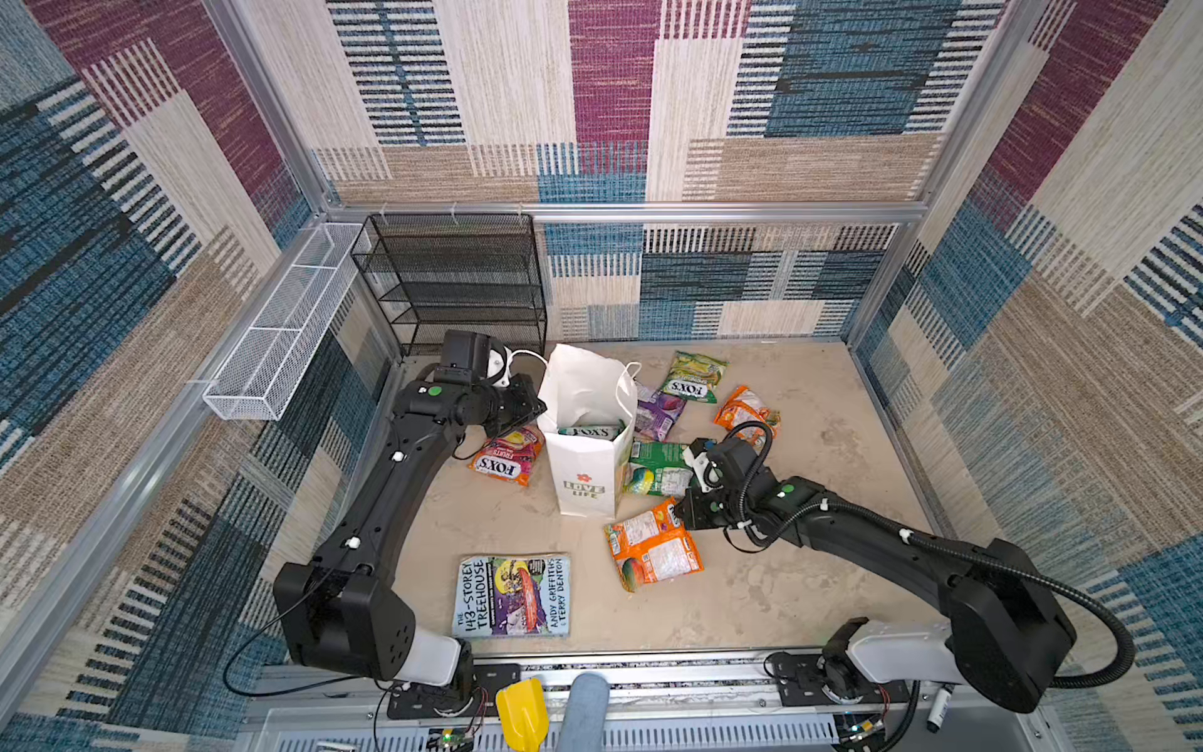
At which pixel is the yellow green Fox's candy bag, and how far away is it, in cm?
(690, 376), 112.4 cm
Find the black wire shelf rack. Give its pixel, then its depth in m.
(433, 275), 1.105 m
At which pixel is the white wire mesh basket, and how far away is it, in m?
(264, 375), 0.718 m
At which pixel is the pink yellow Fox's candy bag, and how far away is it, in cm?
(512, 455), 98.1 cm
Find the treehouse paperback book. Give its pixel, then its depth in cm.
(497, 596), 81.3 cm
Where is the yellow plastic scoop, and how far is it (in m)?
(524, 719), 0.715 m
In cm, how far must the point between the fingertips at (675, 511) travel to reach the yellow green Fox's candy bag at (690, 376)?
37.4
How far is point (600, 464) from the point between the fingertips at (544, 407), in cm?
13.6
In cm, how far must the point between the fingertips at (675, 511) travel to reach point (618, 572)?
14.9
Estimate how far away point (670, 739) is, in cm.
70.7
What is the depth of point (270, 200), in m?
0.815
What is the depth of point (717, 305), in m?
1.208
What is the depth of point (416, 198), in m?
0.955
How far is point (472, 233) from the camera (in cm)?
102.1
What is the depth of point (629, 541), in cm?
85.9
